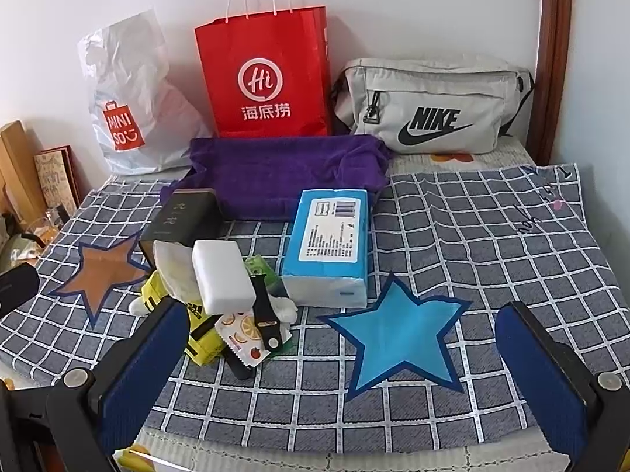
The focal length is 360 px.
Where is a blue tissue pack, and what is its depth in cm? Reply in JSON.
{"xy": [324, 271], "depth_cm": 37.5}
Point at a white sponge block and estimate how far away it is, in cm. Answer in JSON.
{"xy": [226, 290], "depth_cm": 33.4}
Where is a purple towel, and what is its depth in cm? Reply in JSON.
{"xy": [259, 179], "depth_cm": 63.5}
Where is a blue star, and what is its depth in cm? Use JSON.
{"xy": [395, 335], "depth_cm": 36.0}
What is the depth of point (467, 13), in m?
0.66
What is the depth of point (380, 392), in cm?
30.6
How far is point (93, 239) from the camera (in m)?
0.51
